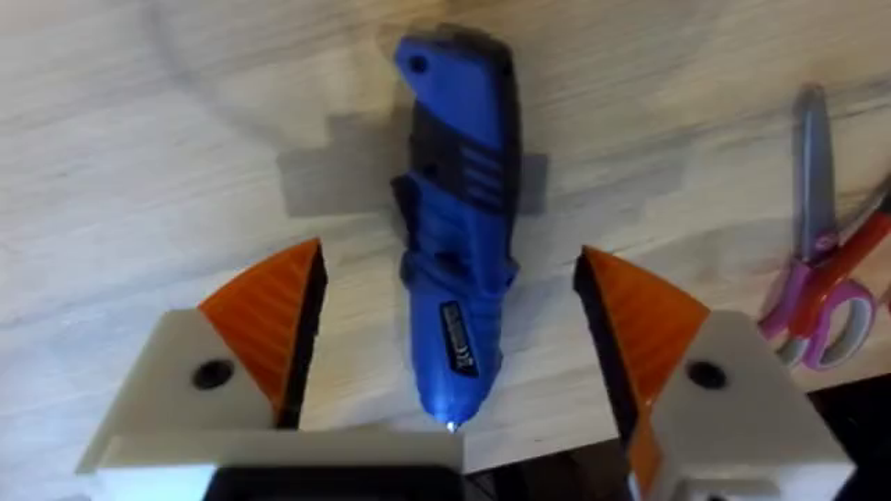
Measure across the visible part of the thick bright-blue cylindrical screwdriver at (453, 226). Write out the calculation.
Real size ≈ 4.7 cm
Edges: (406, 226), (513, 228)
Size in the image = √((513 - 406)² + (228 - 226)²) = 107 px
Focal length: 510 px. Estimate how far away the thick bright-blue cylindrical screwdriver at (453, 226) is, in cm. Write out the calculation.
Depth = focal length · real size / size in the image = 510 · 4.7 / 107 = 22.4 cm
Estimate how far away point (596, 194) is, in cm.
25.8
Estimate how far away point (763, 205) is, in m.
0.273
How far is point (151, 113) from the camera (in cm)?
21.2
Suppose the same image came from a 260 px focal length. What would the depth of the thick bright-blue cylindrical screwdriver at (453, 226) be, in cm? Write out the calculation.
Depth = focal length · real size / size in the image = 260 · 4.7 / 107 = 11.4 cm
